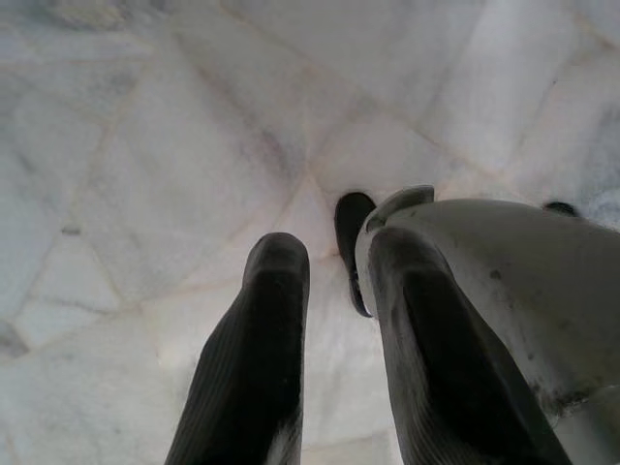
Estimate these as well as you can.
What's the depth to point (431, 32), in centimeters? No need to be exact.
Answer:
~58 centimeters
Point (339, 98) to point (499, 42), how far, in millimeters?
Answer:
~254 millimeters
